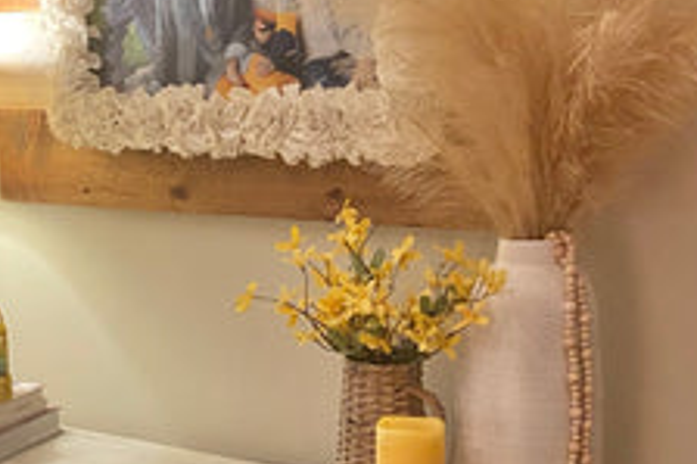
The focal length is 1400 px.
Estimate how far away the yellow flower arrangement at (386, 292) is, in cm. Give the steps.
Edge pixels: (280, 243), (476, 325)
Real size ≈ 26.7 cm
Apparent size = sqrt((476 - 280)^2 + (325 - 243)^2) = 212 px
Depth = focal length * real size / apparent size = 1400 * 26.7 / 212 = 176.3 cm
